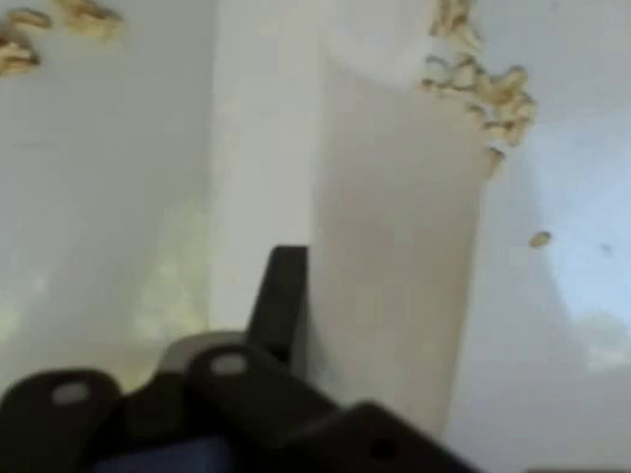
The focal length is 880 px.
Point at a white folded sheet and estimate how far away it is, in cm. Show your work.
Location: (394, 202)
Endpoints: (211, 153), (493, 161)
Span in the image = √((493 − 211)² + (161 − 153)²) = 282 px
Real span ≈ 7.6 cm
Distance from the camera = focal length × real span ÷ span in the image = 880 × 7.6 ÷ 282 = 23.7 cm
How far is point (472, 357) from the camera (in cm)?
27.6
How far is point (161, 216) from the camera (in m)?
0.244
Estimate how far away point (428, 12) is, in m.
0.217
